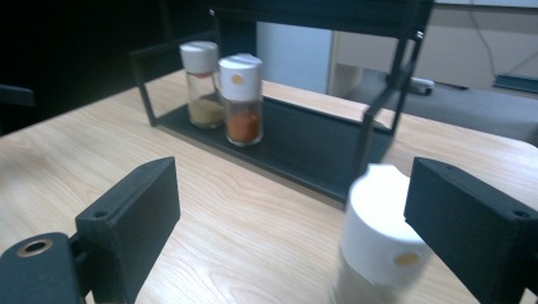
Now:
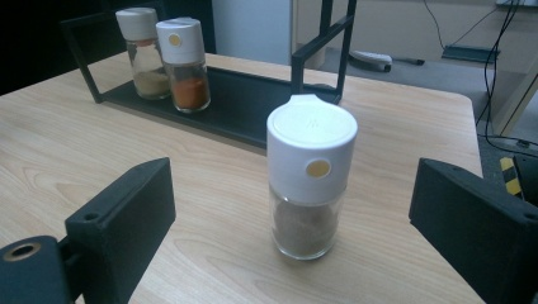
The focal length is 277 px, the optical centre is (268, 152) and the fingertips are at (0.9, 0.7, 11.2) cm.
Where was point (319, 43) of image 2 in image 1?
[386, 96]
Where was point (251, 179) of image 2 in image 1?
[306, 226]
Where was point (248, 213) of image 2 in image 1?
[304, 266]
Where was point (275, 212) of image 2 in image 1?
[342, 277]
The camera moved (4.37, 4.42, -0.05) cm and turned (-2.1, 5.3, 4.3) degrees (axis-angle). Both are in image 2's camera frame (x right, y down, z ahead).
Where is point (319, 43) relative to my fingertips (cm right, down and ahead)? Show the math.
In image 1: (386, 96)
Lens distortion: small
Without the rotation = (386, 96) rotated by (2.1, -5.3, -4.3) degrees = (353, 80)
Shift in y = 80 − 43 = 37 px
Pixels from centre = 80 − 152 = -72 px
Depth = (focal length × move down − pixels from centre × move ahead) / shift = (277 × 4.42 − (-72) × (-0.05)) / 37 = (1224.34 − 3.6) / 37 = 1220.74 / 37 = 33.0 cm
Right of the camera = (x − centre x) × depth / focal length = (319 − 268) × 33.0 / 277 = 6.1 cm
Down from the camera = (y − centre y) × depth / focal length = (43 − 152) × 33.0 / 277 = -13.0 cm
Offset = (right, down, depth) − fingertips = (6.1, -13.0, 33.0) − (0.9, 0.7, 11.2) = (5.2, -13.7, 21.8) cm
Is that point where the fingertips would close? no
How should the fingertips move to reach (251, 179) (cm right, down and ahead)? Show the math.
In image 1: (306, 226)
Lens distortion: small
Without the rotation = (306, 226) rotated by (2.1, -5.3, -4.3) degrees = (285, 213)
Shift in x = 285 − 251 = 34 px
Pixels from centre = 285 − 268 = 17 px
Depth = (focal length × move right − pixels from centre × move ahead) / shift = (277 × 4.37 − 17 × (-0.05)) / 34 = (1210.49 − (-0.85)) / 34 = 1211.34 / 34 = 35.6 cm
Right of the camera = (x − centre x) × depth / focal length = (251 − 268) × 35.6 / 277 = -2.2 cm
Down from the camera = (y − centre y) × depth / focal length = (179 − 152) × 35.6 / 277 = 3.5 cm
Offset = (right, down, depth) − fingertips = (-2.2, 3.5, 35.6) − (0.9, 0.7, 11.2) = (-3.1, 2.8, 24.4) cm
Is that point where the fingertips would close? no
